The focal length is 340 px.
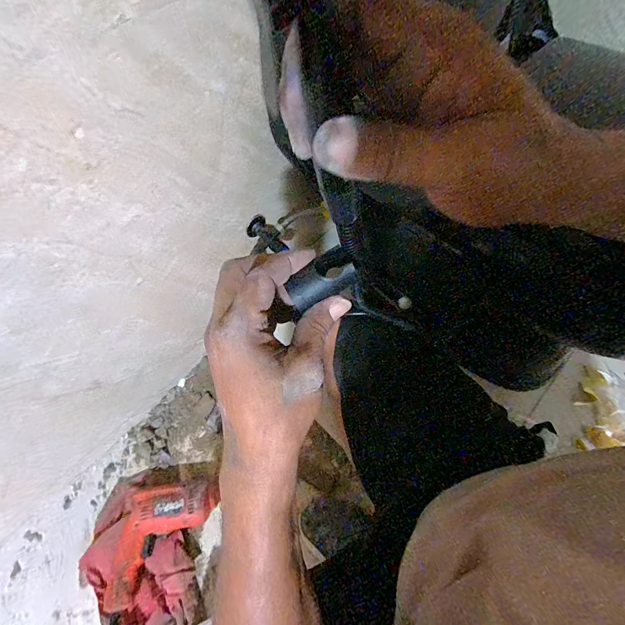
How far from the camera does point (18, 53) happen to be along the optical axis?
0.300 metres

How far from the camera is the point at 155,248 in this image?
53.7 centimetres

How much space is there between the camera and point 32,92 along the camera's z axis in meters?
0.322

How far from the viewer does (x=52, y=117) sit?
13.52 inches

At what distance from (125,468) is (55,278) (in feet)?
1.647

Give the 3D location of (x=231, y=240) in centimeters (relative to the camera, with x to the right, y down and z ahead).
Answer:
(-15.3, -13.7, 65.0)

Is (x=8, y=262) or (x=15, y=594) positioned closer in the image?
(x=8, y=262)

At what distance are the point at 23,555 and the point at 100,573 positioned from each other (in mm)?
208

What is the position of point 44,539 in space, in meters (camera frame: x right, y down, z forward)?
(-0.545, 0.462, 0.697)

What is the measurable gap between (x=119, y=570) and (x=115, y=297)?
0.486 metres

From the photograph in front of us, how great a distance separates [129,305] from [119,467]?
417 millimetres

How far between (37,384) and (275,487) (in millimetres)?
524

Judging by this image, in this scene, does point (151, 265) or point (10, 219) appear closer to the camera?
point (10, 219)

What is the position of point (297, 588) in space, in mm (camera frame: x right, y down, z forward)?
(-10, 192, 238)

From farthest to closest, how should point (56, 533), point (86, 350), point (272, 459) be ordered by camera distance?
point (56, 533) > point (86, 350) > point (272, 459)

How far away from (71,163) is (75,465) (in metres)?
0.645

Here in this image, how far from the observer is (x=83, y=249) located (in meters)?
0.454

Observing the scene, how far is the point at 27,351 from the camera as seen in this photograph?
0.480 m

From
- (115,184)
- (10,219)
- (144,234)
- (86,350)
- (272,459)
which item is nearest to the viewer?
(272,459)

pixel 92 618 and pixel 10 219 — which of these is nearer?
pixel 10 219

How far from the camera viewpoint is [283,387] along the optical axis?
0.693 feet

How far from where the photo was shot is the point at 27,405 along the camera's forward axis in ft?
1.840

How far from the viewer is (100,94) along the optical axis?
362 mm
